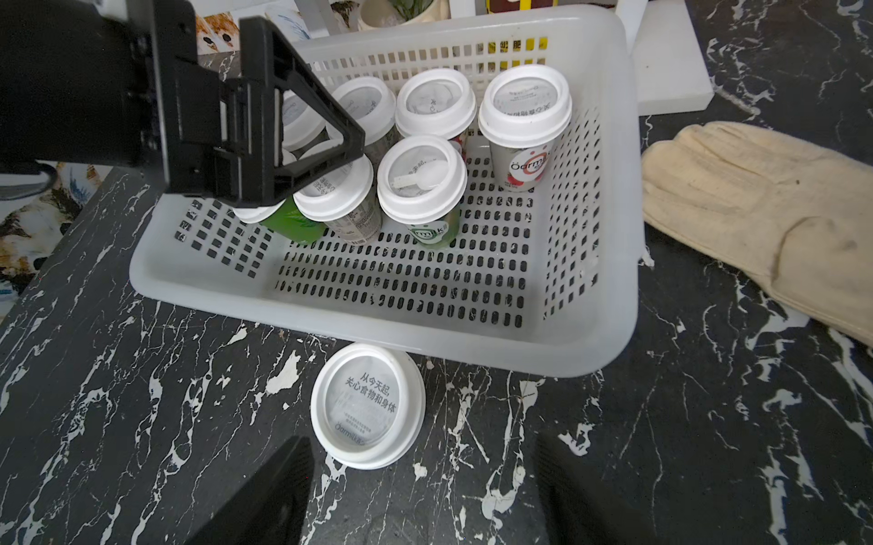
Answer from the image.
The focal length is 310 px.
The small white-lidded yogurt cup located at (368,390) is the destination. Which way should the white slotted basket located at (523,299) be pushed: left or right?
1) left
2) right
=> 1
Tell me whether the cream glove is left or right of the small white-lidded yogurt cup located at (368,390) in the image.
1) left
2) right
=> 2
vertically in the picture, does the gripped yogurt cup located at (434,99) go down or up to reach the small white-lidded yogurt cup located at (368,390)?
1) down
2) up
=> 1
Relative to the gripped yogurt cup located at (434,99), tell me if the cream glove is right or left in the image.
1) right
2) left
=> 1
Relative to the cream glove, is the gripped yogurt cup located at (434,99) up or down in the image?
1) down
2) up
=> 2
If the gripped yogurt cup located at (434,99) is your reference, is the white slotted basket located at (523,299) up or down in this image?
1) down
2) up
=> 1
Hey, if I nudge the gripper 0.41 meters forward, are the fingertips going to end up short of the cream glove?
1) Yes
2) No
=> 2
